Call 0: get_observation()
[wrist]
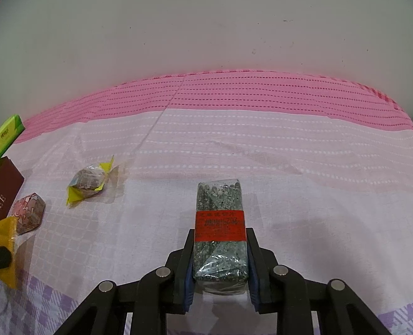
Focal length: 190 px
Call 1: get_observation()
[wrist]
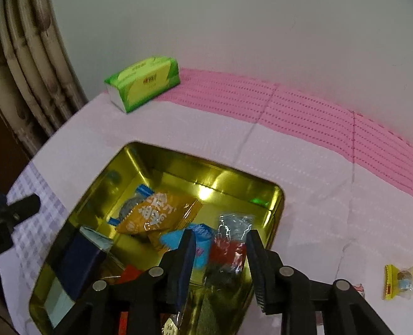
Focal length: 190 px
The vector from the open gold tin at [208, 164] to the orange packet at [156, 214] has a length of 65 mm.
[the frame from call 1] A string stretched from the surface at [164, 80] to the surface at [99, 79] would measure 522 mm.
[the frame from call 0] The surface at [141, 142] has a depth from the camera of 213 mm.
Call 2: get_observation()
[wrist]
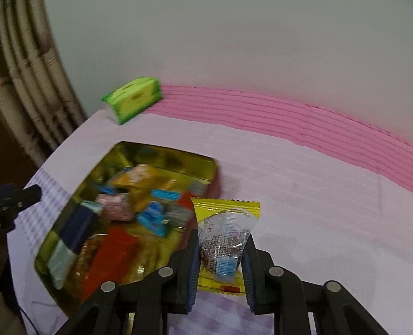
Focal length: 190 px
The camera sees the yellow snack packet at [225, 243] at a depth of 98 mm.
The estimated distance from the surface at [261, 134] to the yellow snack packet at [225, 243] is 254 mm.
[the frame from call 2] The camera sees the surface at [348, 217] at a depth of 189 mm.
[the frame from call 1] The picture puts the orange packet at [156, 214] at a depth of 159 mm.
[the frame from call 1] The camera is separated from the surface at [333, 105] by 292 mm.
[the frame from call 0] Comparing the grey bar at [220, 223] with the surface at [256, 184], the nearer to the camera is the grey bar at [220, 223].
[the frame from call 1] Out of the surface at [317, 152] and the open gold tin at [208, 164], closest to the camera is the open gold tin at [208, 164].
